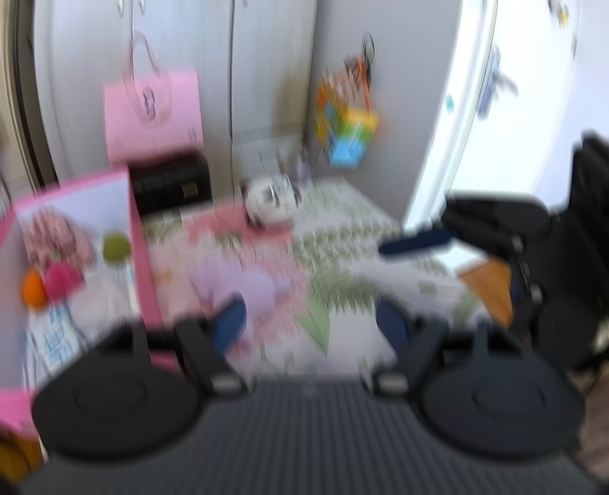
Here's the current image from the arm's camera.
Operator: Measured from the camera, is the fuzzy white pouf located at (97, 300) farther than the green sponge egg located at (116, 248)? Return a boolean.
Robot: False
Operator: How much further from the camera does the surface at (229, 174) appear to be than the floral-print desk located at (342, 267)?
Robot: 76.4 cm.
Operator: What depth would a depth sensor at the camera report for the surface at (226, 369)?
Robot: 6.6 cm.
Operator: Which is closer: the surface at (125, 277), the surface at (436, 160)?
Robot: The surface at (125, 277).
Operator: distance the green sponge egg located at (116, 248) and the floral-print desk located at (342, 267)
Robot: 30.6 cm.
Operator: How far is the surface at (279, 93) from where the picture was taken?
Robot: 103.7 cm.
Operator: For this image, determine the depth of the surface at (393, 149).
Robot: 79.5 cm.
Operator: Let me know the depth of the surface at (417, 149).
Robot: 71.7 cm.
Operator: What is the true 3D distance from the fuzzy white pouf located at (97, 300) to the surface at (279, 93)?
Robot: 103.2 cm.
